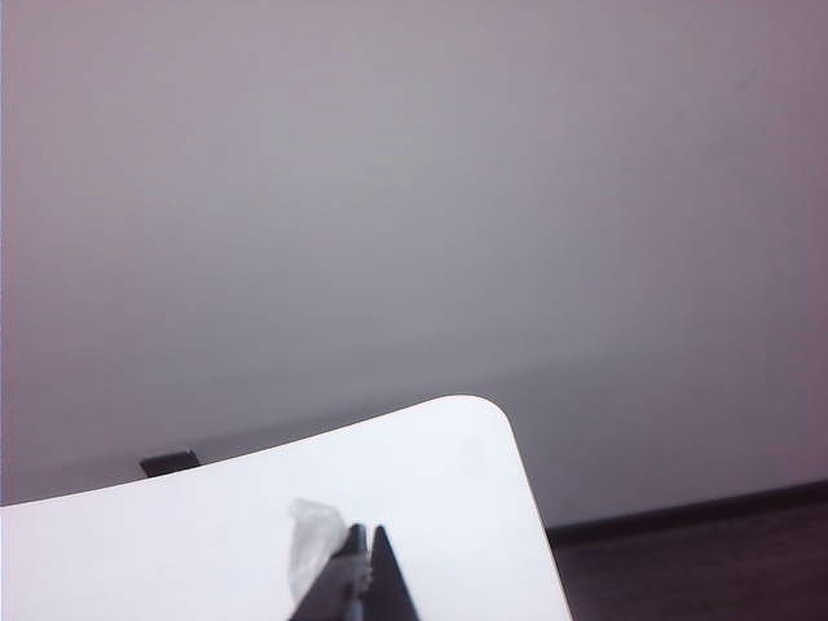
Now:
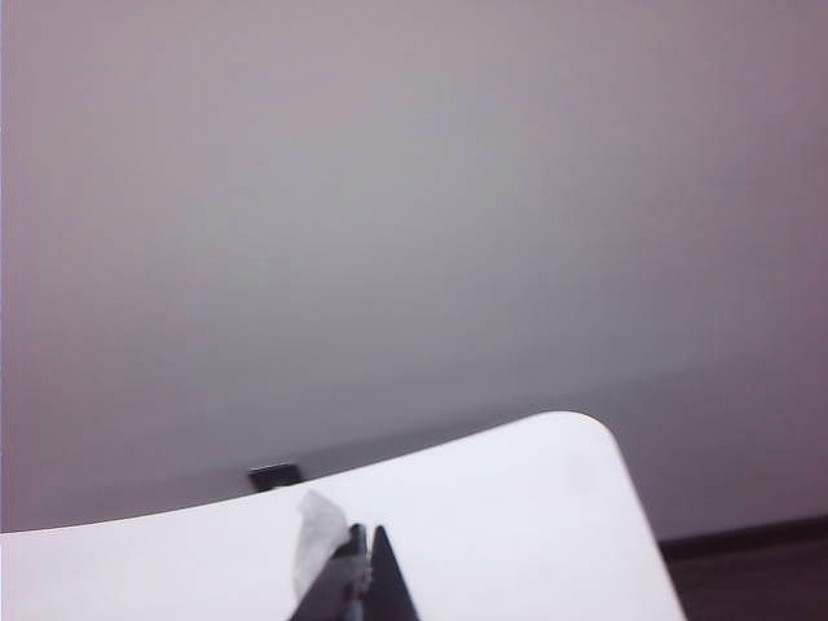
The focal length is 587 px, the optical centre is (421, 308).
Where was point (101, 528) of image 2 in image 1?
out of view
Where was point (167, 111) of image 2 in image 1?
[45, 58]
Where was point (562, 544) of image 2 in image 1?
[449, 531]
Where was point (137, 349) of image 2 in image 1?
[11, 324]
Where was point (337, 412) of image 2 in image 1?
[238, 396]
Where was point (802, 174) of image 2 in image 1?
[706, 168]
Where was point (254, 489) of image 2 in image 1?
[146, 478]
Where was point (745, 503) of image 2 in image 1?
[645, 489]
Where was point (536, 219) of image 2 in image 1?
[449, 200]
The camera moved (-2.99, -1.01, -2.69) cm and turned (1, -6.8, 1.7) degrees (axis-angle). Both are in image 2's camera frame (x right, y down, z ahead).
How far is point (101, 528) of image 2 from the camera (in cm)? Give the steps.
Match in image 1: out of view, so can't triangulate
Estimated depth ≈ 58.8 cm
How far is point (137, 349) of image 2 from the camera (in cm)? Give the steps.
Match in image 1: (11, 324)
Lens distortion: small
Without the rotation = (11, 324) rotated by (-1, 6.8, -1.7) degrees = (108, 343)
Disparity in x = 108 - 137 = -29 px
Pixels from centre = 108 - 421 = -313 px
Depth = (focal length × move right - pixels from centre × move ahead) / disparity = (587 × (-2.99) - (-313) × (-2.69)) / (-29) = (-1755.13 - 841.97) / (-29) = -2597.1 / (-29) = 89.6 cm
